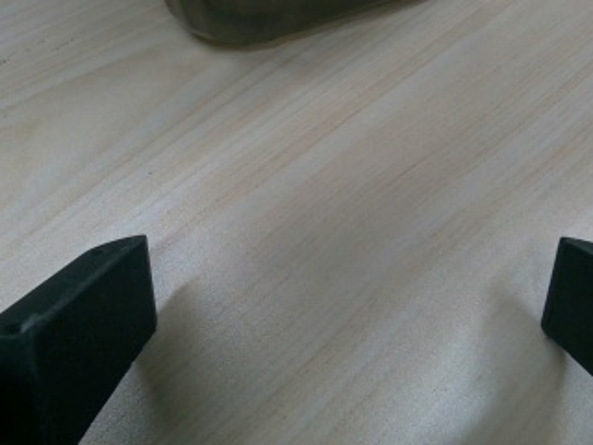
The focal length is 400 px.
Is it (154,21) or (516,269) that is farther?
(154,21)

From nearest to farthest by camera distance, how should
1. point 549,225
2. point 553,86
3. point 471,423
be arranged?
point 471,423 → point 549,225 → point 553,86

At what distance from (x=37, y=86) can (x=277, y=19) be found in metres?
0.085

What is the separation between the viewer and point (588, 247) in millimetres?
76

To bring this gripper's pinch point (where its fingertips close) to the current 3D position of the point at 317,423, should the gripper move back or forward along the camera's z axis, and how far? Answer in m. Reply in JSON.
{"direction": "back", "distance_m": 0.022}

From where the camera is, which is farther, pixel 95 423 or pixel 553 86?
pixel 553 86

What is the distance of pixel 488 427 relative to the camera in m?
0.089

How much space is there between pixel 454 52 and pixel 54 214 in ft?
0.458

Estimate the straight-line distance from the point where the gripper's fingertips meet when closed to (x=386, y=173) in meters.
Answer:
0.026

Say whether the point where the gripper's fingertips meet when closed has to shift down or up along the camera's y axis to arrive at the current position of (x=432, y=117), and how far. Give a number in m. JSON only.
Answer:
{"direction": "up", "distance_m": 0.041}

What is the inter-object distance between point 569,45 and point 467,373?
4.89 inches

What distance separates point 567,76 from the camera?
0.133 meters

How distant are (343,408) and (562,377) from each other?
5.3cm

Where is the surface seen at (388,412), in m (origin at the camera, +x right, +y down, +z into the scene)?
(0.021, 0.043, 0.091)

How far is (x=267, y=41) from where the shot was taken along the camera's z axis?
0.475 ft

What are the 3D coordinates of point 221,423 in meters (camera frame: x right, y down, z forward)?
(-0.017, 0.046, 0.091)

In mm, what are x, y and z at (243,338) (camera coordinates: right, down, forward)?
(-13, 29, 100)

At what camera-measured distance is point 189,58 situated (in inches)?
5.61

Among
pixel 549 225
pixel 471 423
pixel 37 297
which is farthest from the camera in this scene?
pixel 549 225

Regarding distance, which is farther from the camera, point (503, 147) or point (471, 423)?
point (503, 147)

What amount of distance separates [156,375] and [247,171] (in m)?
0.060

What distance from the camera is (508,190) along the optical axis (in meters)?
0.115

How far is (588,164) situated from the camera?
4.65 inches

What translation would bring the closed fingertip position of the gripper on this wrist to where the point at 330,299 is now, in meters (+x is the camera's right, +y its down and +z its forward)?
(-0.006, 0.012, -0.010)

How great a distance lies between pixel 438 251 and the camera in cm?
10.7

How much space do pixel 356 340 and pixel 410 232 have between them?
33 mm

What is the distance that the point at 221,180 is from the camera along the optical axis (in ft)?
0.393
